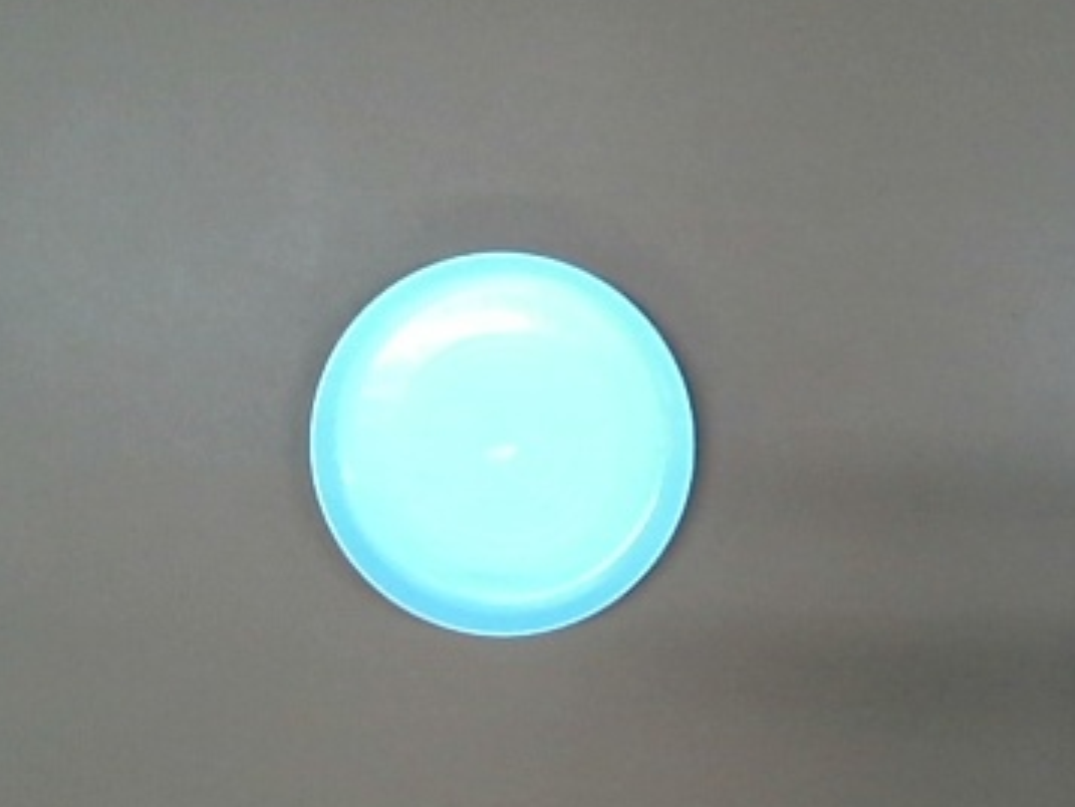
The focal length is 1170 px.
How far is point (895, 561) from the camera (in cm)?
58.6
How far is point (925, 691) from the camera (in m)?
0.59
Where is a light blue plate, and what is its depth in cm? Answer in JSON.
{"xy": [504, 426], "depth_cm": 57.8}
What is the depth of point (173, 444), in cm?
58.6
